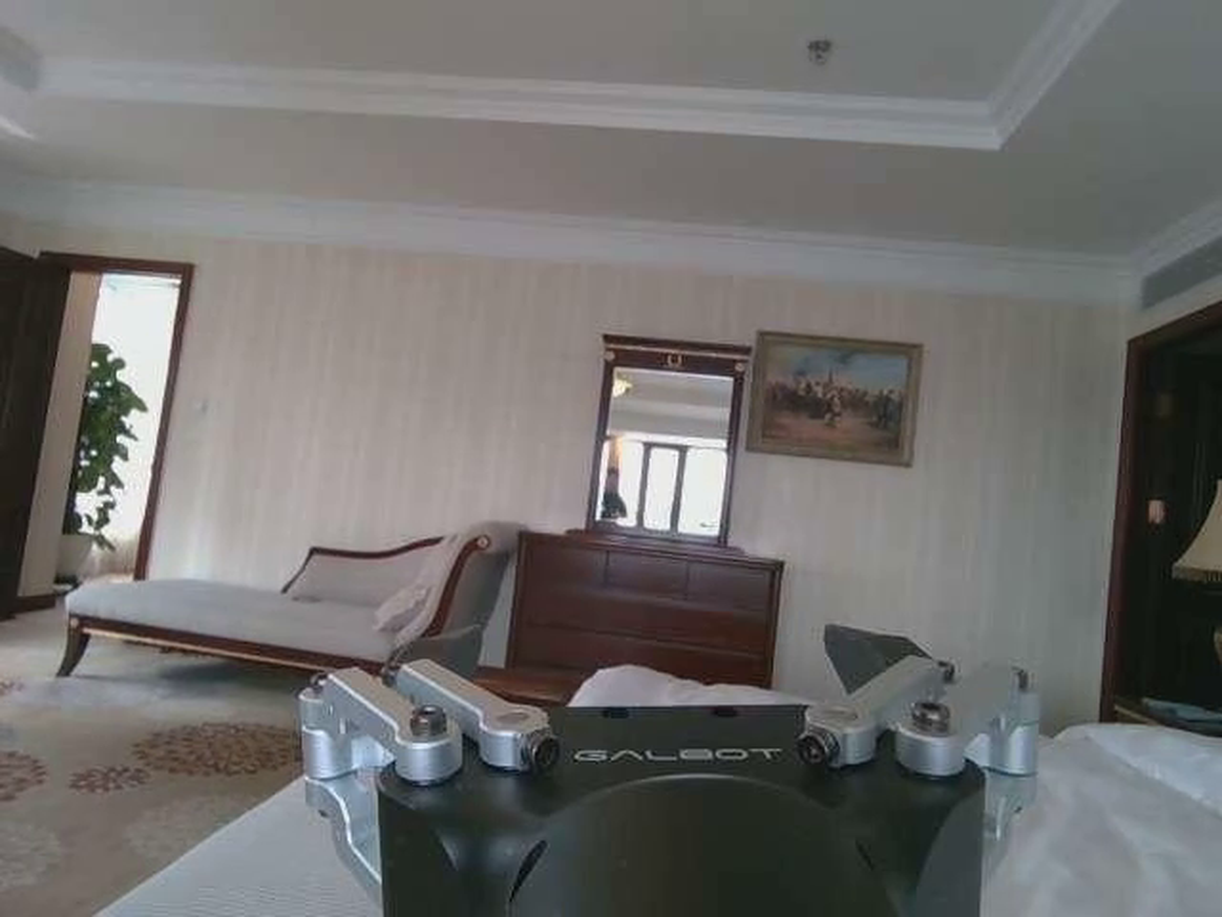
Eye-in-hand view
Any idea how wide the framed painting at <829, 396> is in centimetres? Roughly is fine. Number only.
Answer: 77
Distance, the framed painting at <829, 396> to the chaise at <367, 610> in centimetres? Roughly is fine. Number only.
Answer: 239
